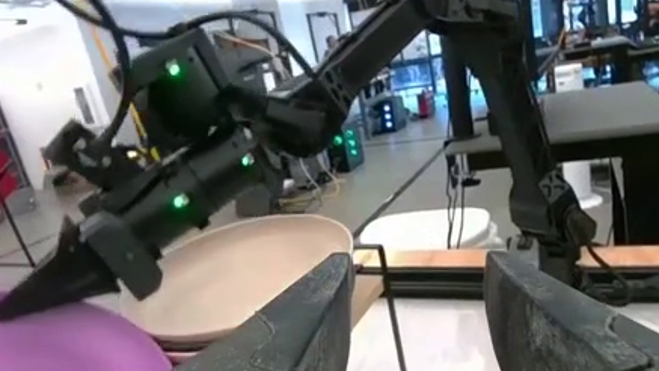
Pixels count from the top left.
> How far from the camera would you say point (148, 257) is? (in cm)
The range from the camera to point (148, 257) is 35.5 cm.
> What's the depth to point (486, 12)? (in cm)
In camera coordinates, point (486, 12) has a depth of 50.0 cm.
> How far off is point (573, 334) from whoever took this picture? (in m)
From where the picture was taken, point (573, 334) is about 0.066 m away.
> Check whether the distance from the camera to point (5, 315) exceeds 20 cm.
Yep
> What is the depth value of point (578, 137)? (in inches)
From the lens, point (578, 137) is about 34.6 in away.
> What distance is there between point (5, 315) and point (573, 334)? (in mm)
The distance separating point (5, 315) and point (573, 334) is roughly 394 mm.
